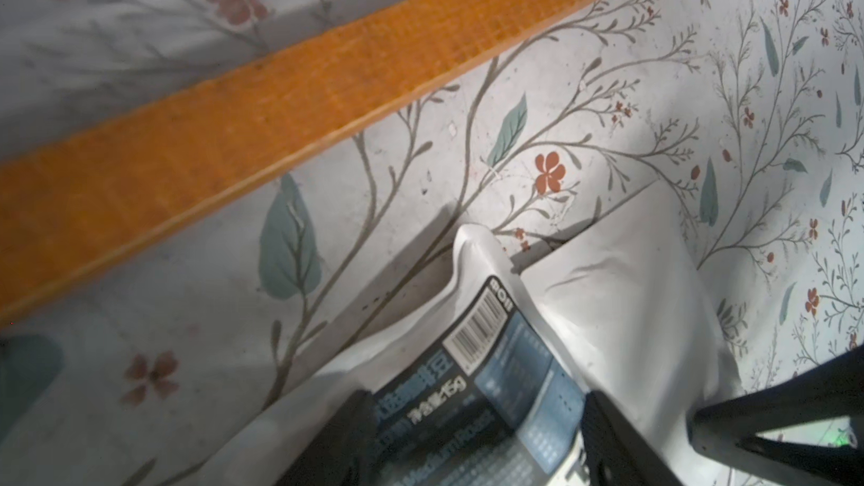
* **the blue-grey pouch @ 523,368 lateral position vs fingertips (centimeters; use signs: + is right):** 1.5
* **the blue-grey pouch @ 523,368 forward offset from fingertips along the gripper's axis (centimeters):** 1.4
